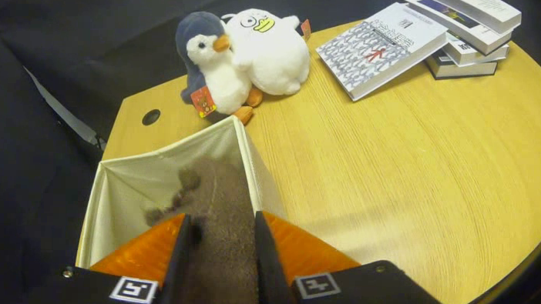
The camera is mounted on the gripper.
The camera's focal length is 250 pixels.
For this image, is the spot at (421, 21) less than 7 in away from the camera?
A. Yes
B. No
B. No

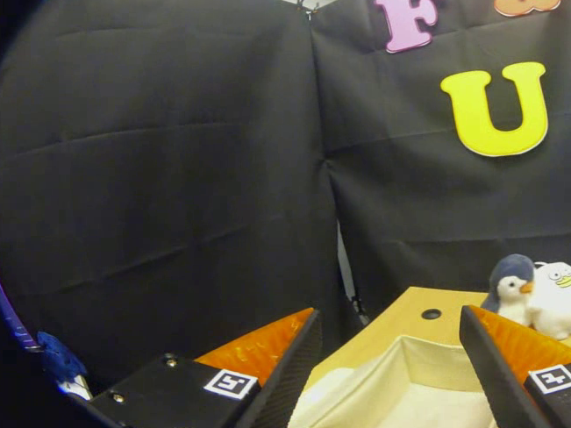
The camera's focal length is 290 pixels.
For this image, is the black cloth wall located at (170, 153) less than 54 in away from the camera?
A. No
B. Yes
B. Yes

